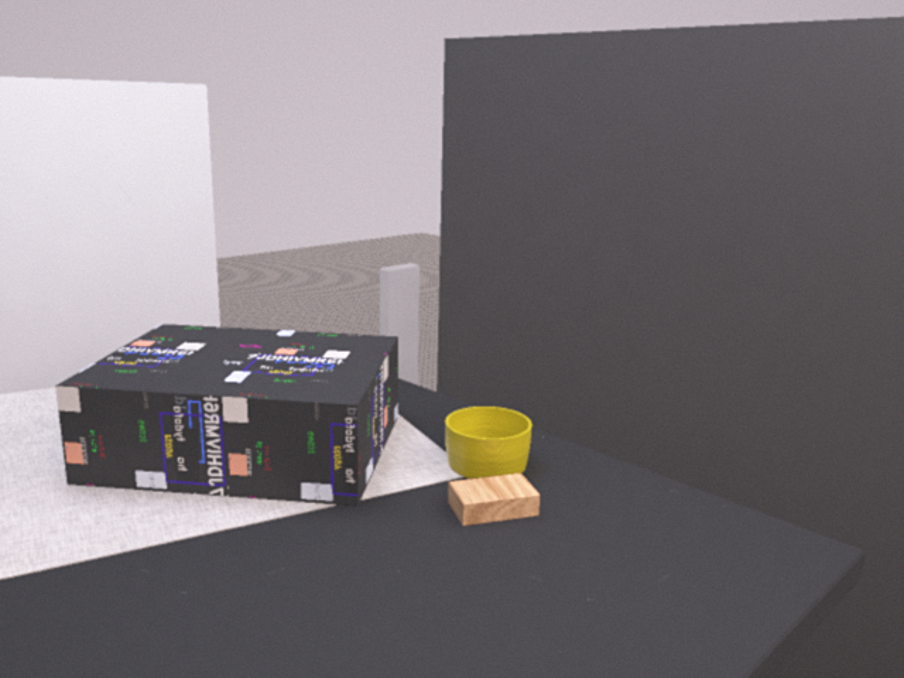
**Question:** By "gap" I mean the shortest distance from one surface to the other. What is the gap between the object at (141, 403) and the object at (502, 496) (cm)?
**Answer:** 7.4

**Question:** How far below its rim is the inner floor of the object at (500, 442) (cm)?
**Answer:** 4.0

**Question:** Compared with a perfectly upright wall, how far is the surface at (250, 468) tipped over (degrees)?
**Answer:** 0

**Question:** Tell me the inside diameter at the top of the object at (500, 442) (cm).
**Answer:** 7.5

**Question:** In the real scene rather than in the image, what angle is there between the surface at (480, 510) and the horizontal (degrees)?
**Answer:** 90

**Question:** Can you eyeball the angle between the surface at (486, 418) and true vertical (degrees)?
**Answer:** 2

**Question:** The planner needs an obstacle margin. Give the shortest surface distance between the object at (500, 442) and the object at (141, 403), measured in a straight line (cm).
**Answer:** 6.2

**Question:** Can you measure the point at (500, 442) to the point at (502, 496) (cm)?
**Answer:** 6.7

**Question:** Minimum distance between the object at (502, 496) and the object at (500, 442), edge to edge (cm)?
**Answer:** 2.4

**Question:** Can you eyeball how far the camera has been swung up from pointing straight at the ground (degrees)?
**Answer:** 74

